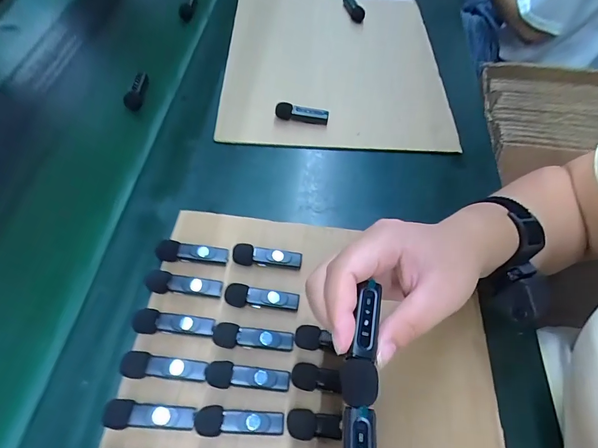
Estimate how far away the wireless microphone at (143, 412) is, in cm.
26.5
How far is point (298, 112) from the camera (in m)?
0.434
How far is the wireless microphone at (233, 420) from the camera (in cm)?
26.6
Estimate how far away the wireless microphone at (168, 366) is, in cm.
28.2
